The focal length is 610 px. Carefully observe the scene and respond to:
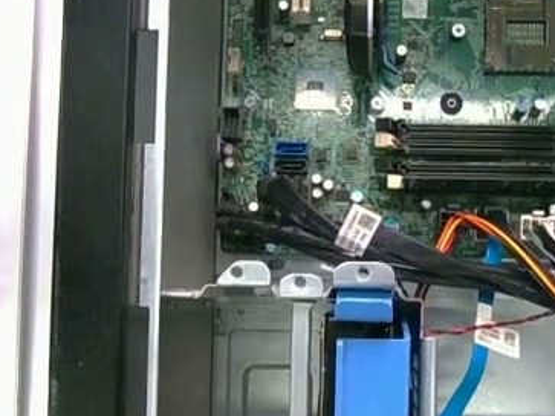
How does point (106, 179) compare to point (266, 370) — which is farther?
point (266, 370)

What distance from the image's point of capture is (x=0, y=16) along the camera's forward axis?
0.379 meters

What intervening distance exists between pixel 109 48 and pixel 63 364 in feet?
0.276

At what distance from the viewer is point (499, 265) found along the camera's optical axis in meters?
0.256

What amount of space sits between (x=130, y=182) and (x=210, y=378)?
0.177m

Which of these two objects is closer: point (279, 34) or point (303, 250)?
point (303, 250)

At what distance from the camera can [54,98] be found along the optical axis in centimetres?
36.7

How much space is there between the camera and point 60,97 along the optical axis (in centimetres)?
17.1

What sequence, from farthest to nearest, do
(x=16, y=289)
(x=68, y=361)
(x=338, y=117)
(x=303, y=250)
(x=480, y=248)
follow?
(x=16, y=289), (x=338, y=117), (x=480, y=248), (x=303, y=250), (x=68, y=361)

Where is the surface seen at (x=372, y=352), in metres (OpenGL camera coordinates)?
(0.027, -0.041, -0.166)

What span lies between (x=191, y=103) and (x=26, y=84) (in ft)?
0.504

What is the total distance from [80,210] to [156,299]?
0.030m

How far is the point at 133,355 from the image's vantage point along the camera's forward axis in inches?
6.46

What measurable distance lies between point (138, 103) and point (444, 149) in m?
0.176

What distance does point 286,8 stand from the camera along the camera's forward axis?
32.2 cm

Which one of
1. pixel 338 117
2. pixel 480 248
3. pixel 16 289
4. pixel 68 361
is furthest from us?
pixel 16 289

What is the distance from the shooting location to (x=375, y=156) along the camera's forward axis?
1.035 feet

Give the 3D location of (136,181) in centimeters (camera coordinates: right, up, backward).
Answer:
(-3.7, 0.7, -17.0)

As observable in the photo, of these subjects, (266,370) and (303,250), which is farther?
(266,370)

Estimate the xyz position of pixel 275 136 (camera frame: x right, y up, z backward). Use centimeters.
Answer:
(0.0, 3.7, -32.4)

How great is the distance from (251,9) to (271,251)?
129mm

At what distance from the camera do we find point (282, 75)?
329 mm

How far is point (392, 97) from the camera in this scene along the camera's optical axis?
31.9 centimetres
